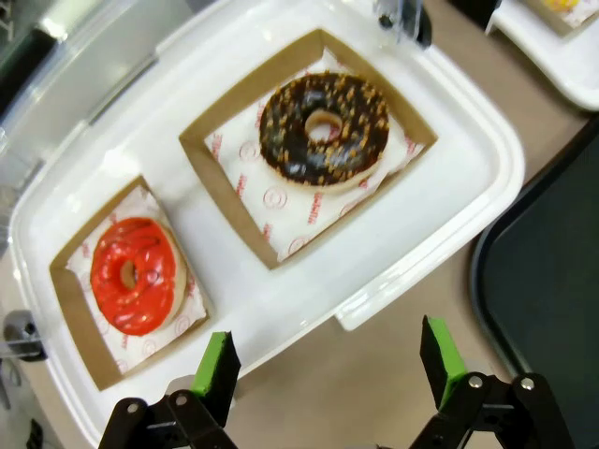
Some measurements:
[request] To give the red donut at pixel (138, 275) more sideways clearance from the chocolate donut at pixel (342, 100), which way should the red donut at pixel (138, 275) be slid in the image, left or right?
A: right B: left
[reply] B: left
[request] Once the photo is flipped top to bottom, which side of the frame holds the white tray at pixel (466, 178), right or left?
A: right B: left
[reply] A: right
